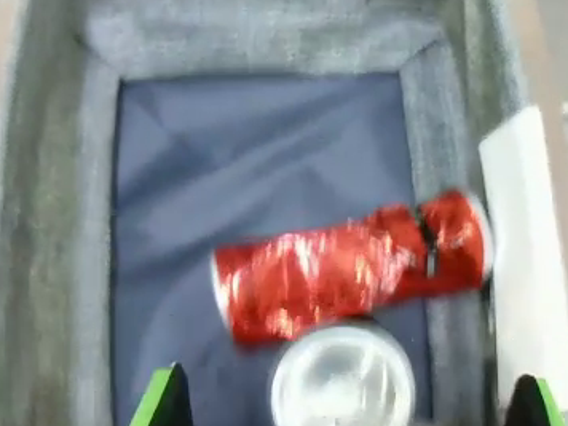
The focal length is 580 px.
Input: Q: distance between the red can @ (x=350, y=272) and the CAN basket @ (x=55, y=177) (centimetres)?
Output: Roughly 15.3 centimetres
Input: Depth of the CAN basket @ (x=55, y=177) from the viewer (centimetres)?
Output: Roughly 27.7 centimetres
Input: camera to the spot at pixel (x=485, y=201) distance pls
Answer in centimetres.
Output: Roughly 26.3 centimetres
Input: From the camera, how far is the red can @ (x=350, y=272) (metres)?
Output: Roughly 0.251 metres
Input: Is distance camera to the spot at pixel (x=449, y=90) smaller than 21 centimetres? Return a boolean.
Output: False
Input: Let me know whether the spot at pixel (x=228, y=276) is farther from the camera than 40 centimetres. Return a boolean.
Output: False
